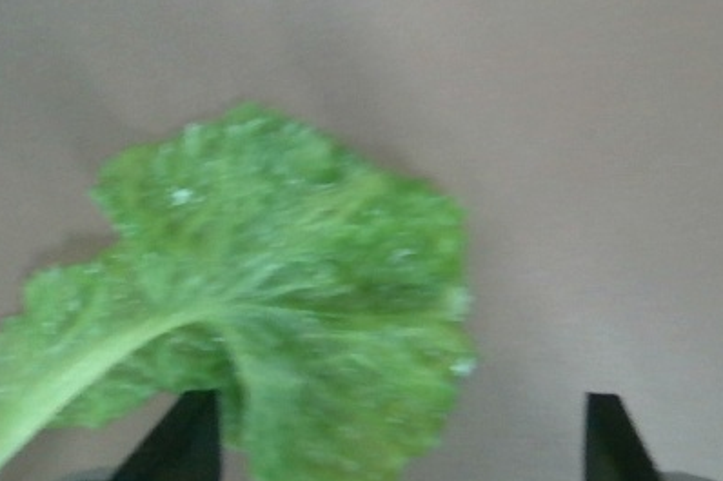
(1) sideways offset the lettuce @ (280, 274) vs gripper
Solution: 4.1 cm left.
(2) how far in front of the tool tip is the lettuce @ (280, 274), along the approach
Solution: 5.8 cm.
